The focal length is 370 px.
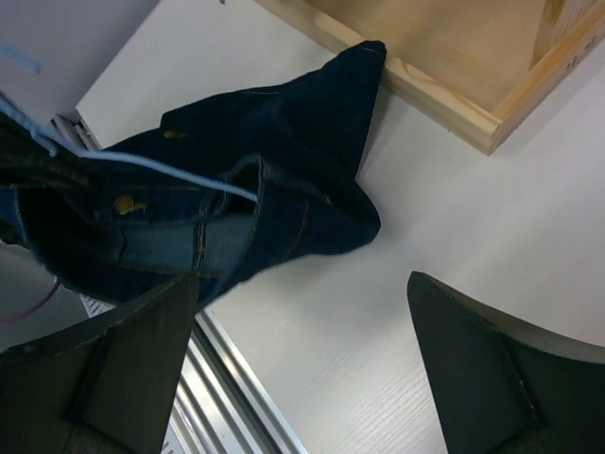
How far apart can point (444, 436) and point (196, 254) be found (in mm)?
243

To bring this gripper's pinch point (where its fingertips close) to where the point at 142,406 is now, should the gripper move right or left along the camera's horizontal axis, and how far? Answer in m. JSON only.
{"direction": "left", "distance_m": 0.042}

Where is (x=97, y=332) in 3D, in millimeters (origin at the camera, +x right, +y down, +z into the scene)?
(-48, 24, 85)

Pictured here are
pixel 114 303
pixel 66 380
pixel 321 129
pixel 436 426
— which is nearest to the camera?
pixel 66 380

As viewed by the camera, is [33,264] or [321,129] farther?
[33,264]

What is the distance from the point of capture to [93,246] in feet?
1.035

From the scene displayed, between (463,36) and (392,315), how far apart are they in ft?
1.066

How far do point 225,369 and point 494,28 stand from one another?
50.0 cm

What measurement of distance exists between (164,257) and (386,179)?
0.251m

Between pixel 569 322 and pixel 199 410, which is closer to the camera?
pixel 569 322

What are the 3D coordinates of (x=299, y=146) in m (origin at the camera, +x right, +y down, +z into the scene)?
(-0.008, -0.090, 0.395)

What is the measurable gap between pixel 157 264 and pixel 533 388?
0.303 metres

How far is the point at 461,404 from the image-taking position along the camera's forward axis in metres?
0.100

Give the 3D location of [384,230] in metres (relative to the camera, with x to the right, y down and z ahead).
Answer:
(0.086, -0.001, 0.409)

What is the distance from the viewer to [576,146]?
353 millimetres

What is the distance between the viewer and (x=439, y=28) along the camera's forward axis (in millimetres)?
433

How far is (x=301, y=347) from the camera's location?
0.416m

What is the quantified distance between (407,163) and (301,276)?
0.178m

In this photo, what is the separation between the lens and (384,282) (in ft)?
1.301

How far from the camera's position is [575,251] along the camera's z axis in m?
0.334

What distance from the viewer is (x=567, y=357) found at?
0.204ft

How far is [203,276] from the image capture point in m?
0.302

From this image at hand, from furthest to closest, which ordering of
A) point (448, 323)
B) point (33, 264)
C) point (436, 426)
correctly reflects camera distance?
point (33, 264) → point (436, 426) → point (448, 323)

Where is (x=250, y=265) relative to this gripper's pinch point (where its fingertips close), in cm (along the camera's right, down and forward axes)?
(-3.7, 0.4, 10.4)

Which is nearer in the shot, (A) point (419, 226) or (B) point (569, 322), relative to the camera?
(B) point (569, 322)

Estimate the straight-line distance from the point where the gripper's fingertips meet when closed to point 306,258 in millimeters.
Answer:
289

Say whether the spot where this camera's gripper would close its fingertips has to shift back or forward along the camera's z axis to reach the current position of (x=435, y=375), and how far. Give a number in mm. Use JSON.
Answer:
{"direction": "back", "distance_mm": 30}
